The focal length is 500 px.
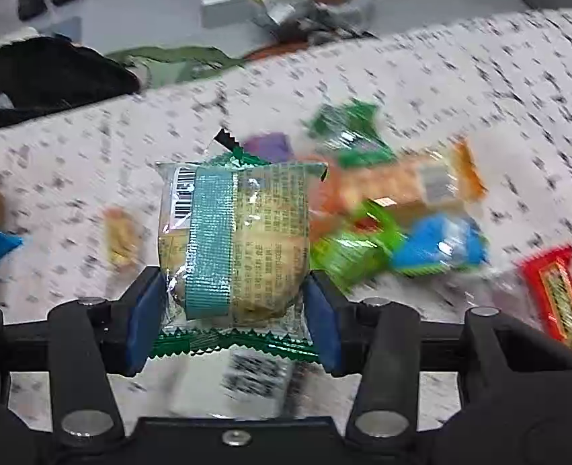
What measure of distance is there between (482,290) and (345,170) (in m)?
0.107

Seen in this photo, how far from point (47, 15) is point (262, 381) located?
5.840 feet

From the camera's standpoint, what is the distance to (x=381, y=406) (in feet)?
0.218

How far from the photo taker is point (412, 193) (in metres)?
0.280

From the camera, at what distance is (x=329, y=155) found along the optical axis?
29.9 centimetres

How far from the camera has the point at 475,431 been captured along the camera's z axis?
0.189 ft

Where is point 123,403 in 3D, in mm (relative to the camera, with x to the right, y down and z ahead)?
(-88, 98, 261)

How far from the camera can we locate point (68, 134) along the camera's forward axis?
396 millimetres

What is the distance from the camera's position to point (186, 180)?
0.150 m

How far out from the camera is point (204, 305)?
13.0 centimetres

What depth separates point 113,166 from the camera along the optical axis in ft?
1.227

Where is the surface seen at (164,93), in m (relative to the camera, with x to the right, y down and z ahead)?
(-0.102, -0.116, 0.405)

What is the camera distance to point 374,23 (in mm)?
1233

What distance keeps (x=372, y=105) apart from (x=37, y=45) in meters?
0.984

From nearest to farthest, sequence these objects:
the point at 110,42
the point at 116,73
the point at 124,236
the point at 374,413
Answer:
the point at 374,413 → the point at 124,236 → the point at 116,73 → the point at 110,42

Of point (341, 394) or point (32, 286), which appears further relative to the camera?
point (32, 286)

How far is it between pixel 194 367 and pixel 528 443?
0.211 m

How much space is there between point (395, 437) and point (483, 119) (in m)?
0.297

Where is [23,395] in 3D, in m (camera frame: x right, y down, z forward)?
(-0.155, 0.105, 0.267)

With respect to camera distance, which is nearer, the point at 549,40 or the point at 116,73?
the point at 549,40

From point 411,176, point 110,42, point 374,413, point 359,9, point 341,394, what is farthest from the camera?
point 110,42

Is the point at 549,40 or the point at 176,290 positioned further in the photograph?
the point at 549,40
